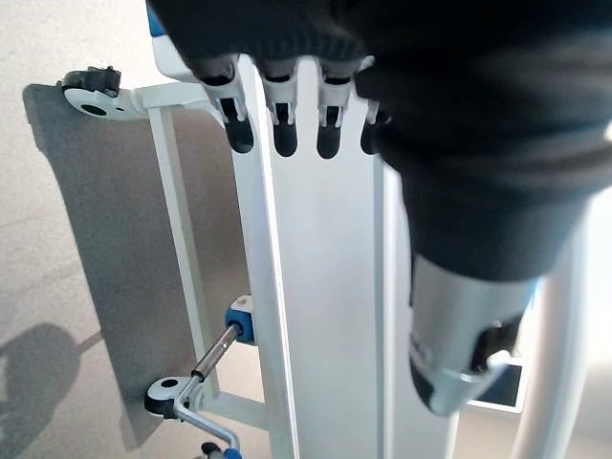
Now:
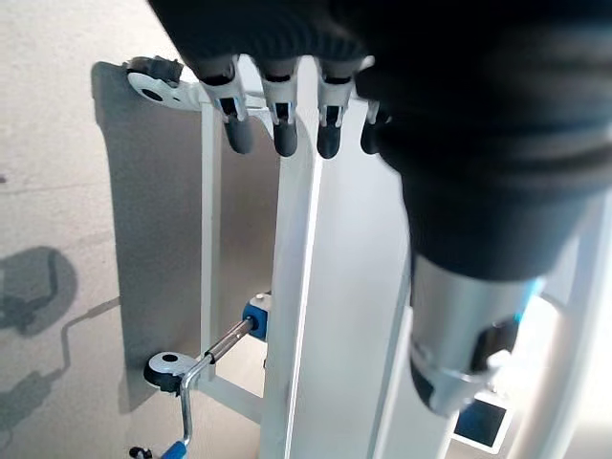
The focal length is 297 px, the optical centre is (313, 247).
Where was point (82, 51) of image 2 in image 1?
[9, 75]
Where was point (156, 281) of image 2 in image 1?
[138, 306]
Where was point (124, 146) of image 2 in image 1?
[75, 170]
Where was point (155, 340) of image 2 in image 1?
[150, 368]
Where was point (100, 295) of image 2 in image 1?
[79, 331]
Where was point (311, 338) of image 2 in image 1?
[300, 332]
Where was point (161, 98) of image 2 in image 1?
[104, 112]
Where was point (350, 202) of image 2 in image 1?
[312, 175]
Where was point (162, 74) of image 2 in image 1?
[97, 85]
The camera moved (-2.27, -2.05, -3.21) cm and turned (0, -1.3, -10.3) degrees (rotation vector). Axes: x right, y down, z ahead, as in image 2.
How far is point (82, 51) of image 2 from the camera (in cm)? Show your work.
Same point in image 1: (9, 75)
Lens distortion: too large to triangulate
Depth by eye ≈ 51.1 cm
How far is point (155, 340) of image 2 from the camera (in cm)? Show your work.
Same point in image 1: (150, 368)
Lens distortion: small
Corrected for the turn = (150, 368) rotated by (0, 1.3, 10.3) degrees = (140, 336)
Parallax in x = 140 − 155 = -15 px
Pixels from centre = 140 − 313 = -173 px
Depth = (focal length × move right − pixels from centre × move ahead) / parallax = (297 × (-2.27) − (-173) × (-3.21)) / (-15) = (-674.19 − 555.33) / (-15) = -1229.52 / (-15) = 82.0 cm
